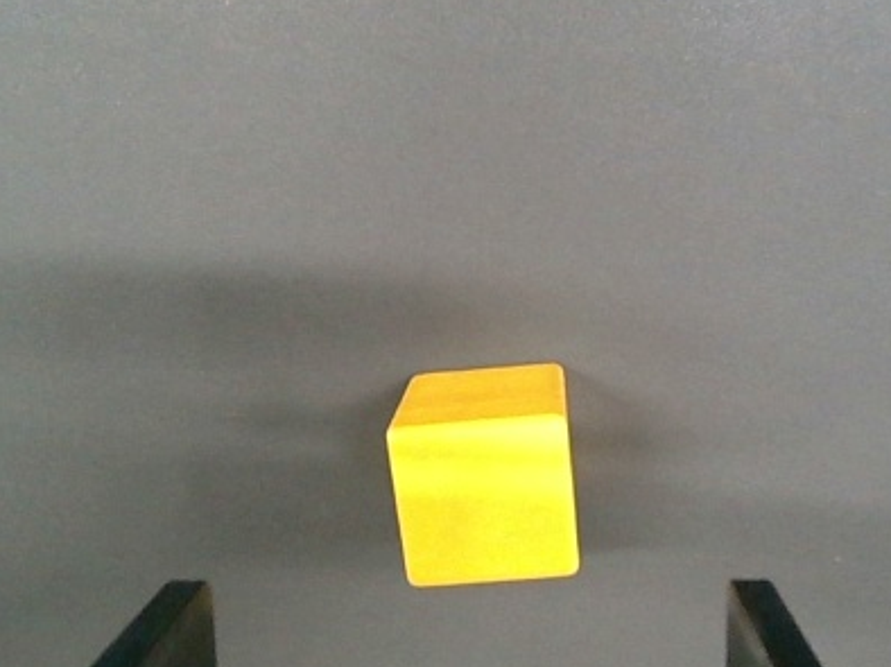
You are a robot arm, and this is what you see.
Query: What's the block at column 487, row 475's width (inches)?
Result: approx. 2.0 in
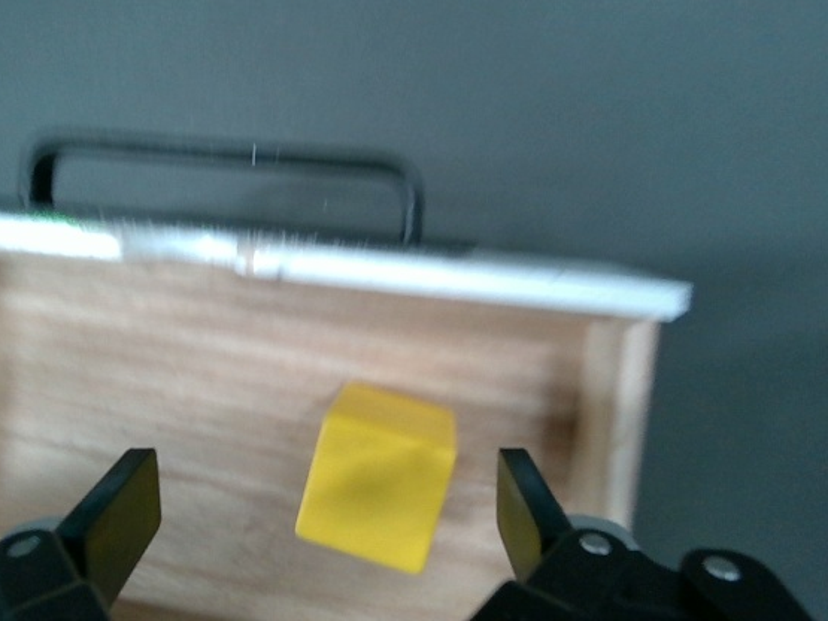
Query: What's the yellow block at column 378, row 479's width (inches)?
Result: approx. 1.9 in
